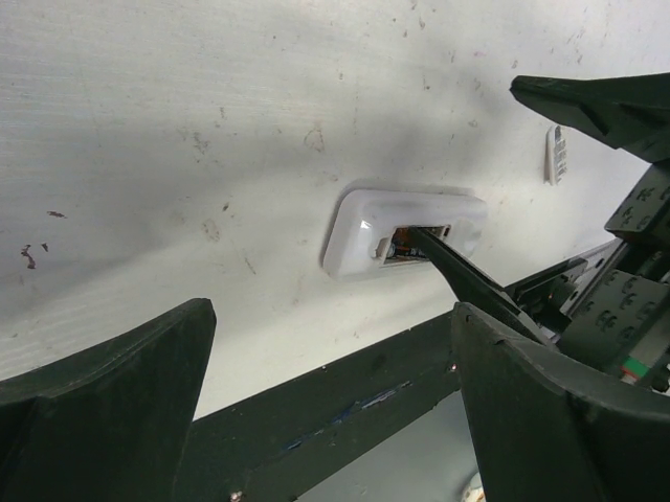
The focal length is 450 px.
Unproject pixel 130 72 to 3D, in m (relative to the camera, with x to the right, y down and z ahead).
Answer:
(-0.062, -0.054, 0.139)

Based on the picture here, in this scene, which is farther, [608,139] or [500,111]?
[500,111]

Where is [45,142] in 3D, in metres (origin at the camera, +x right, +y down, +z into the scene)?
(-0.084, -0.031, 0.133)

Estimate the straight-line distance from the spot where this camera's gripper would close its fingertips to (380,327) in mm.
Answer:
172

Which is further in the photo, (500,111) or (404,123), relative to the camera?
(500,111)

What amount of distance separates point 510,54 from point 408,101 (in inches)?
3.47

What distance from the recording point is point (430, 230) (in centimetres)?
25.7

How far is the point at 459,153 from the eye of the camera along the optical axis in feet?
0.911

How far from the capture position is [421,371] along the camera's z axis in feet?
1.308

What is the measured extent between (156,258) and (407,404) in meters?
0.302

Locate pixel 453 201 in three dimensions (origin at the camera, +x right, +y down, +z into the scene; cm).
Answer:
(7.1, -3.0, 26.9)

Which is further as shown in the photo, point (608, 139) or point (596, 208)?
point (596, 208)

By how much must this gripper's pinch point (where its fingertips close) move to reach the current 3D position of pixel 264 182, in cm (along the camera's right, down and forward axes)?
(-2.8, -4.7, 4.2)

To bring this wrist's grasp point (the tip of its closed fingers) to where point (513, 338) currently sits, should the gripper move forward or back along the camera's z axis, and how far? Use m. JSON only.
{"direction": "back", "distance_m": 0.043}

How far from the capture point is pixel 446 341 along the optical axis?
0.404 meters

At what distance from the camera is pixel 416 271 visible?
31.1 centimetres

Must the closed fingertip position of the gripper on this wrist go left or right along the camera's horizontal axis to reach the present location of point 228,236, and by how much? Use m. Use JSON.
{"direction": "left", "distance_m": 0.044}

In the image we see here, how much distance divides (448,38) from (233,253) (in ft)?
0.489

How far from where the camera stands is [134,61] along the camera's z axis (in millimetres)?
138

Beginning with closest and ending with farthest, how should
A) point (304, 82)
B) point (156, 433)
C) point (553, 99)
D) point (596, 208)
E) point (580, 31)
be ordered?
point (156, 433)
point (304, 82)
point (553, 99)
point (580, 31)
point (596, 208)

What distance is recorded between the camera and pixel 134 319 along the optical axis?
0.181 meters

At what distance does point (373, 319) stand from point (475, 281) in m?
0.115

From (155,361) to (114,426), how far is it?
2.0 centimetres

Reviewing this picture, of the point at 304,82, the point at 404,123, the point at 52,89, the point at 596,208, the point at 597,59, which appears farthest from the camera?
the point at 596,208

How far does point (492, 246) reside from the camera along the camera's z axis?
0.376m

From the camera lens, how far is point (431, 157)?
0.857 ft

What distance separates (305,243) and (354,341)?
0.102 m
